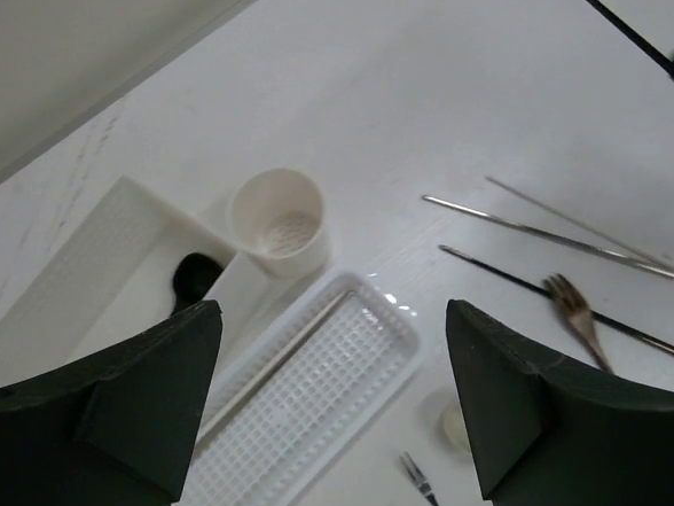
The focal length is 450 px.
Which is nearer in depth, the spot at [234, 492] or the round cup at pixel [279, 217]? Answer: The spot at [234, 492].
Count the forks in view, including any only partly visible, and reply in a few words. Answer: Two forks
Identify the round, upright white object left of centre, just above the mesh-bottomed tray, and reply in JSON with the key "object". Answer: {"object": "cup"}
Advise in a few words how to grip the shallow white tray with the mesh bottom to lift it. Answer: Grip it by the raised rim, keeping it level
